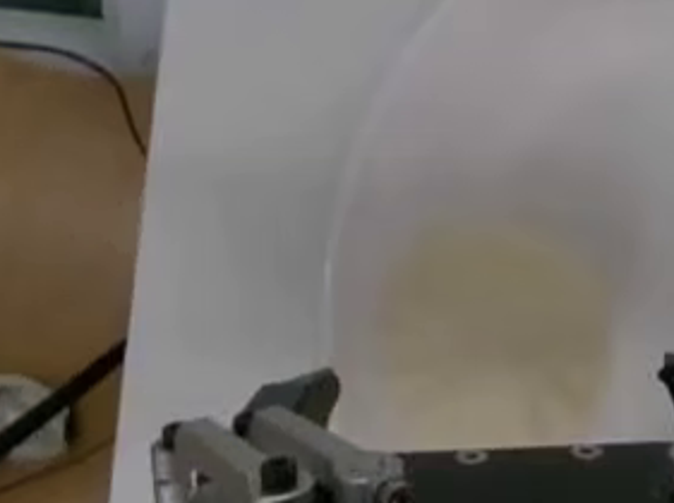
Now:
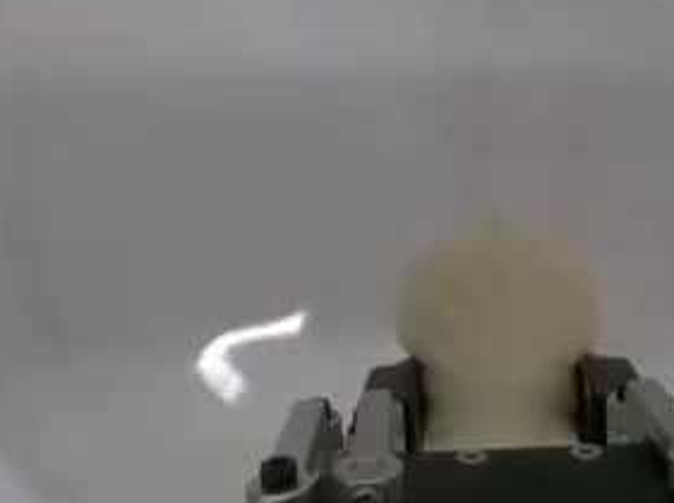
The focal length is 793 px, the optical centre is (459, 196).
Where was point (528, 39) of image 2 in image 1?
out of view
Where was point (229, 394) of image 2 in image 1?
hidden
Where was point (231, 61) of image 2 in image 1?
[619, 177]
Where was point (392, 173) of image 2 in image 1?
out of view
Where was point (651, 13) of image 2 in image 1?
out of view
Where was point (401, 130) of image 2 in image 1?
out of view
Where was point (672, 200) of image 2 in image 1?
out of view
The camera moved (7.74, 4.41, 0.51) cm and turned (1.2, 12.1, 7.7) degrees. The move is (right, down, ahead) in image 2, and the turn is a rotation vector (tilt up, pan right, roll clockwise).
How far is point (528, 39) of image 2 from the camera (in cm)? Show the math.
Match in image 1: out of view, so can't triangulate
Depth by eye ~ 30.0 cm
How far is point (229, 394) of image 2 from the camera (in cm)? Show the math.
Match in image 1: hidden, so can't triangulate
Depth by eye ~ 28.5 cm
